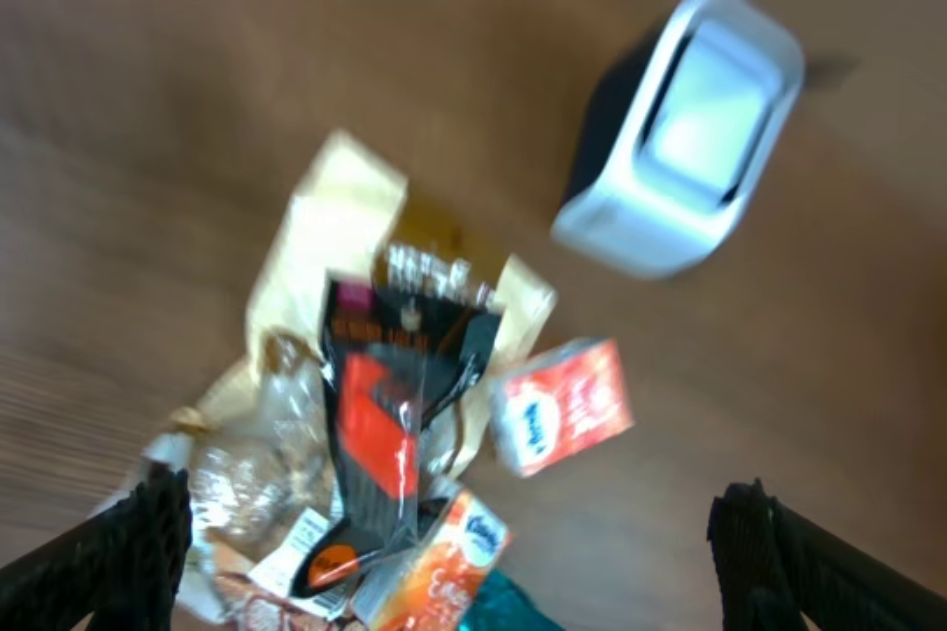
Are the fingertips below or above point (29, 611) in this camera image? above
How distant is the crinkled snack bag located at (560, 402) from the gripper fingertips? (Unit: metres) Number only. 0.214
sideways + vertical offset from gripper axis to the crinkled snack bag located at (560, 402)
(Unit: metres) right by 0.058; down by 0.101
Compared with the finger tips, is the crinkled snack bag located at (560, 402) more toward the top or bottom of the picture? top
